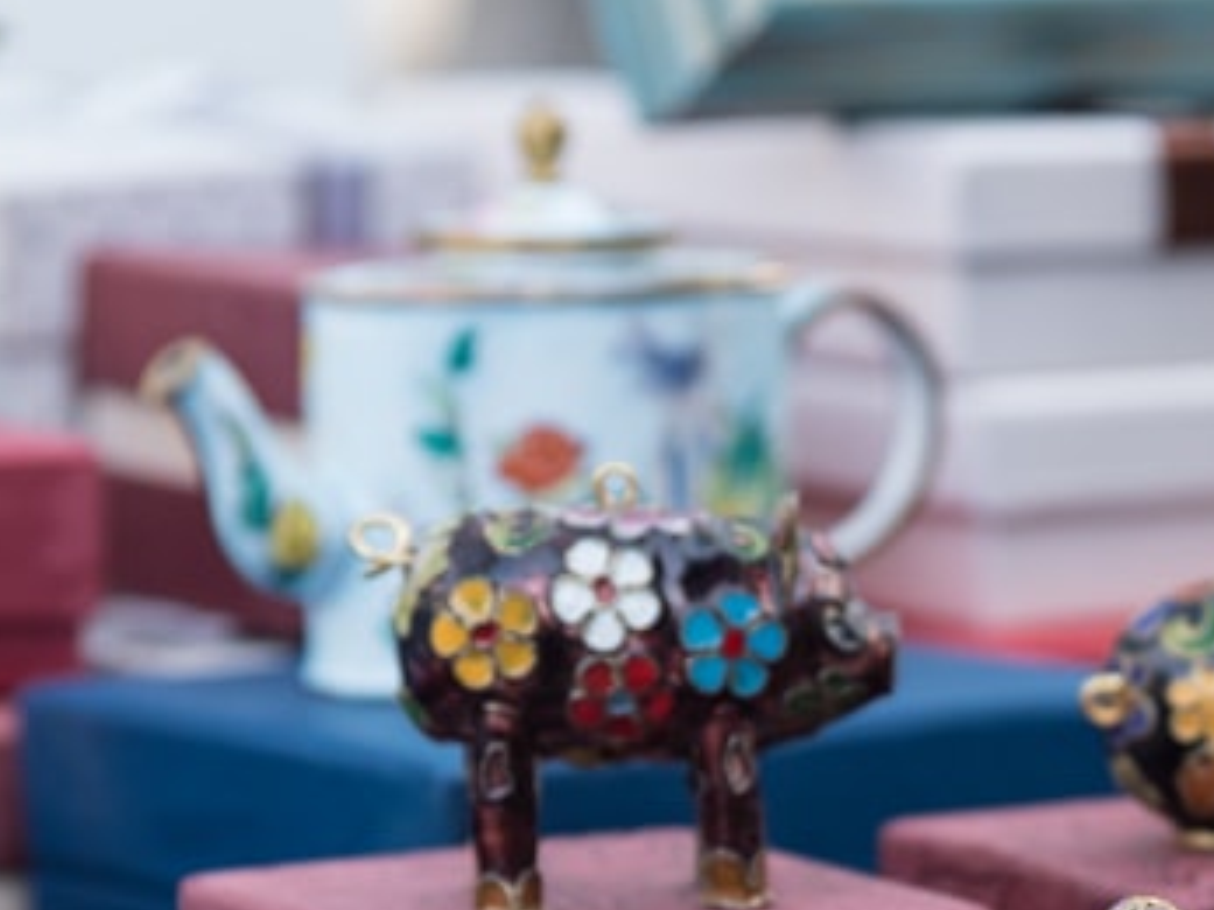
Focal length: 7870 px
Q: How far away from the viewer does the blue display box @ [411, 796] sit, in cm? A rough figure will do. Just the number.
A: 73
